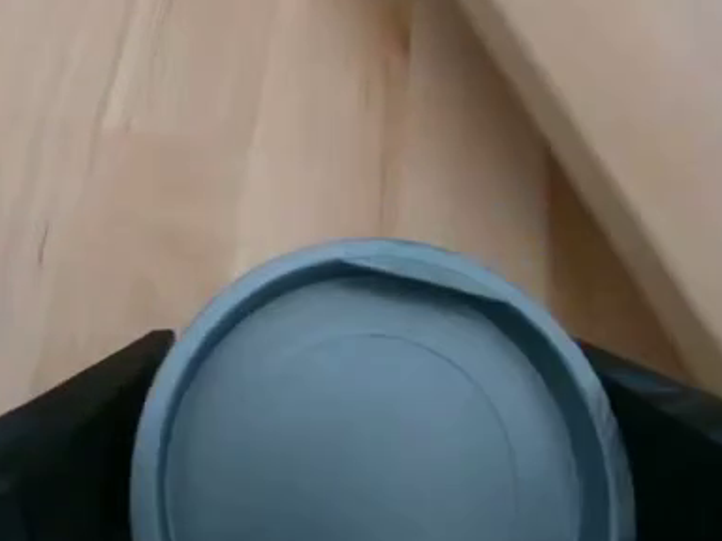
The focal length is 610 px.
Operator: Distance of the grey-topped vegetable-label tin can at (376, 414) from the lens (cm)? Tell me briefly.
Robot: 8.6 cm.
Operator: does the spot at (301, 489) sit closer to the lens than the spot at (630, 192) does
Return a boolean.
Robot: true
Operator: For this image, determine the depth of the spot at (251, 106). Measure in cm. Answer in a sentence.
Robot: I'd estimate 18.1 cm.
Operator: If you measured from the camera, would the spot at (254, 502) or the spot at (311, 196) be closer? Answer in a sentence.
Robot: The spot at (254, 502) is nearer.
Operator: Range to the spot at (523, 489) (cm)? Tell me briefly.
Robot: Looks like 8.7 cm.
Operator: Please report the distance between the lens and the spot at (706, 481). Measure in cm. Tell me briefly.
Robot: Approximately 7.6 cm.
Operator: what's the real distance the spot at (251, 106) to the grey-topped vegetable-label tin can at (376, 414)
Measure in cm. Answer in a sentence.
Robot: It comes to 12.3 cm.
